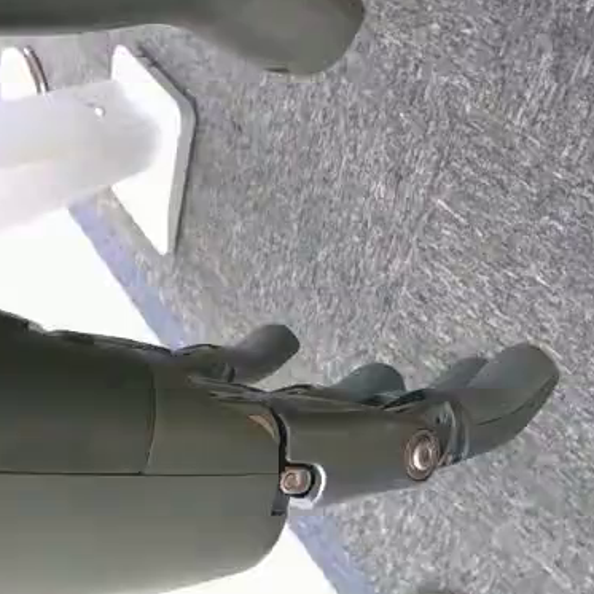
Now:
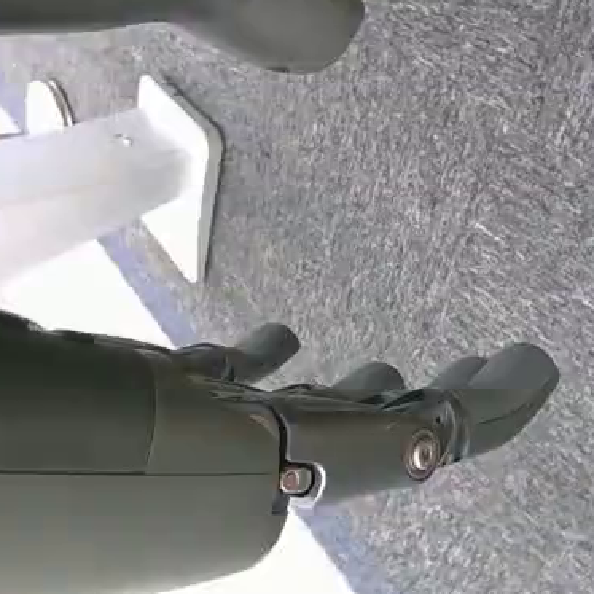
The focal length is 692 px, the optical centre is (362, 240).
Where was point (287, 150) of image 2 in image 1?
[258, 124]
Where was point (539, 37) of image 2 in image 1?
[502, 20]
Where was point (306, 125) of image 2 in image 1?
[277, 99]
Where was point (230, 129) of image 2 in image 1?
[203, 102]
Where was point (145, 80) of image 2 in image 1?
[120, 51]
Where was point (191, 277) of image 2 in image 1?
[161, 249]
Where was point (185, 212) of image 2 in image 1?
[156, 184]
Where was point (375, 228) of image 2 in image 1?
[341, 203]
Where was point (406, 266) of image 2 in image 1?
[370, 241]
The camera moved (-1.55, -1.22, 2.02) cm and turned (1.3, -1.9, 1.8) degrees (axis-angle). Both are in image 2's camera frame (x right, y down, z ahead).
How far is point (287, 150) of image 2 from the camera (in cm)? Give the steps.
In image 1: (258, 124)
Lens distortion: small
Without the rotation = (258, 124) rotated by (-1.3, 1.9, -1.8) degrees = (278, 143)
Shift in x = 278 - 287 = -9 px, too small to triangulate
Depth by eye: about 102.3 cm
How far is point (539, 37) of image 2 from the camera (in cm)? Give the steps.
In image 1: (502, 20)
Lens distortion: small
Without the rotation = (502, 20) rotated by (-1.3, 1.9, -1.8) degrees = (518, 31)
Shift in x = 518 - 539 = -21 px
Pixels from centre = 518 - 362 = 156 px
Depth = (focal length * move right - pixels from centre * move ahead) / shift = (692 * (-1.55) - 156 * 2.02) / (-21) = (-1072.6 - 315.12) / (-21) = -1387.72 / (-21) = 66.1 cm
